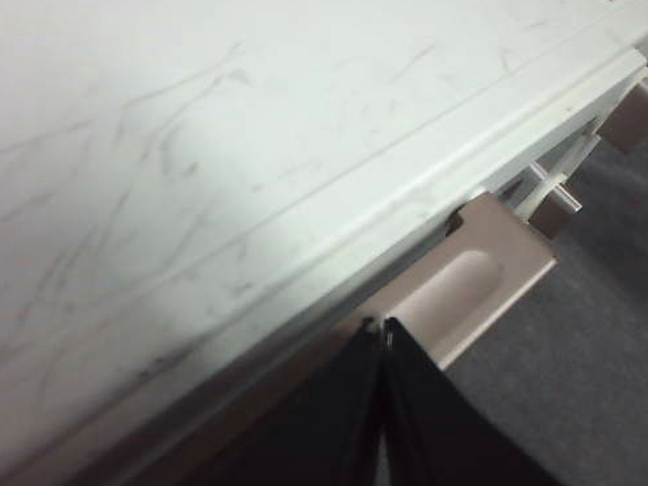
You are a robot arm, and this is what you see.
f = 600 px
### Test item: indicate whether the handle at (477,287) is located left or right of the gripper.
right

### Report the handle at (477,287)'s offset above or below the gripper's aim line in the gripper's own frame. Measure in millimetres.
1 up

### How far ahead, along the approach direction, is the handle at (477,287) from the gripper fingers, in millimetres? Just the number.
19

